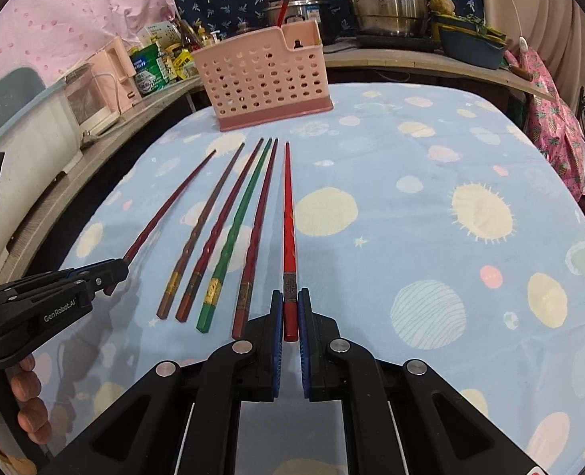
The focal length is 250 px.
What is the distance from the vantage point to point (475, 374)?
0.311 feet

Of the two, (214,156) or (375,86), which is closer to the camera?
(214,156)

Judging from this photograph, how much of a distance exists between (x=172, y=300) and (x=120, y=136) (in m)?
0.375

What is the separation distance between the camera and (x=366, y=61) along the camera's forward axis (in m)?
0.459

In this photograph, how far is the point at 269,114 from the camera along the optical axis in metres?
0.342

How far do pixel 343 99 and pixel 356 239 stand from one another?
298mm

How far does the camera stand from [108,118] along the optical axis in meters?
0.434

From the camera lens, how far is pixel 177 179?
29.2 centimetres

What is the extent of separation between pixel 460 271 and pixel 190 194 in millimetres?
268

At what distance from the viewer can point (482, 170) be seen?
0.191 m

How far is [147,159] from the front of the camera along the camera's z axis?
374 mm

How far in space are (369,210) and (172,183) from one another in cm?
24.1

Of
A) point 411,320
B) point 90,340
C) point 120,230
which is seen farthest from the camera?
point 120,230

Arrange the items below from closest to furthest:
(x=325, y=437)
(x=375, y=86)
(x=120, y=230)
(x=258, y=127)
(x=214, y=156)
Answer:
(x=325, y=437)
(x=120, y=230)
(x=214, y=156)
(x=258, y=127)
(x=375, y=86)

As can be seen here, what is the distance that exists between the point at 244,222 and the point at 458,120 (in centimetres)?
31.9

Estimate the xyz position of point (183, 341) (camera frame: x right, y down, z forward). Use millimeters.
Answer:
(-75, 72, 149)

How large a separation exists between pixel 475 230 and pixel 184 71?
107.7cm

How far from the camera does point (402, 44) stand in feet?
1.757

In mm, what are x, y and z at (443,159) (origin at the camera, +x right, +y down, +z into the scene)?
(154, -80, 211)

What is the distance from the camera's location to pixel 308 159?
0.253 m

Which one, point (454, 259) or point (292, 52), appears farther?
point (292, 52)

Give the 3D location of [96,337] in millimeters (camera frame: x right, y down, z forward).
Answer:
(-179, 91, 160)

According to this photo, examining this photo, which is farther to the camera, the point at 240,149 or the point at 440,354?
the point at 240,149
